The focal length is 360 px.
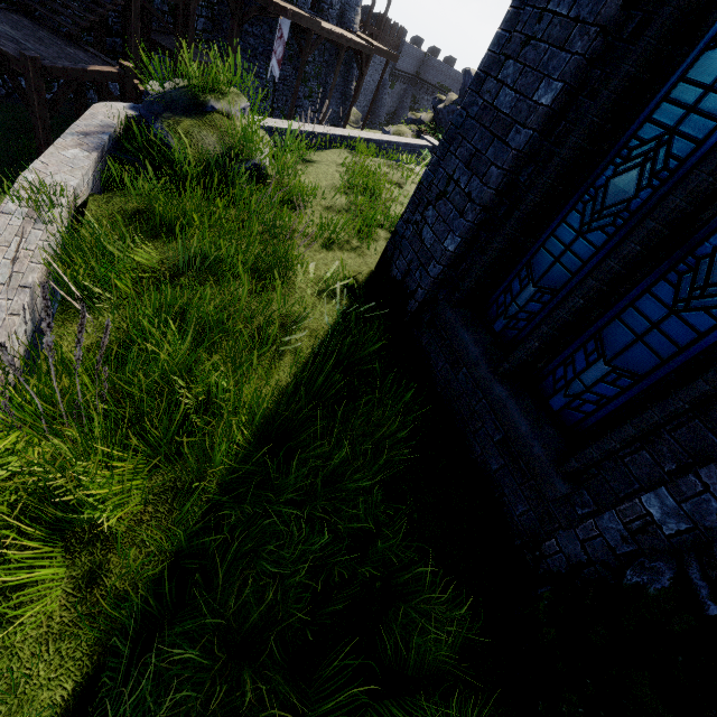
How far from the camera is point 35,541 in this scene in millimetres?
2207

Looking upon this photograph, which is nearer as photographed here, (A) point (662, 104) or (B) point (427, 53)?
(A) point (662, 104)

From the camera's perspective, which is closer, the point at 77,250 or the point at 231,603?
the point at 231,603

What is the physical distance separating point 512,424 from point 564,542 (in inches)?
39.1

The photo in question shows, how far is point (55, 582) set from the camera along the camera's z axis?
7.00 feet

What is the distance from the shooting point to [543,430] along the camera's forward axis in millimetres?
3188

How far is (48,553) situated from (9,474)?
607 millimetres

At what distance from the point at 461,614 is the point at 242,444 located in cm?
203

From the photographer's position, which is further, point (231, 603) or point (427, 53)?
point (427, 53)

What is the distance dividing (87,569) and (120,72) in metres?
15.0

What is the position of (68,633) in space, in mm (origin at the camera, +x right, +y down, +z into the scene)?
(-1638, 1555, 2027)

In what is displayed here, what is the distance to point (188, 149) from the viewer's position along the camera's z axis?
5449mm

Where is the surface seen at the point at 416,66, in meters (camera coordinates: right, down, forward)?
(7.49, -37.90, 46.56)

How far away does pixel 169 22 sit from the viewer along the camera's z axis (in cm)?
1759

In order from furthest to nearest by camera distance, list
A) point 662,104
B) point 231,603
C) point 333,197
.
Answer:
point 333,197
point 662,104
point 231,603

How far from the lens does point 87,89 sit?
52.3ft

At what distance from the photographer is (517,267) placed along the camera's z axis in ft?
12.0

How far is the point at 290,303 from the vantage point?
453 cm

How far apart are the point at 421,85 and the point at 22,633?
205ft

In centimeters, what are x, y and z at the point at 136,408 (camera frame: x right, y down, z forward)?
(-184, 41, 297)

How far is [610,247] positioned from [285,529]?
3301mm

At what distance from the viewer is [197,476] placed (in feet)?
9.02

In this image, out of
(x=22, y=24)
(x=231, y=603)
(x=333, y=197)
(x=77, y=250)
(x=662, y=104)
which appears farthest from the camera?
(x=22, y=24)
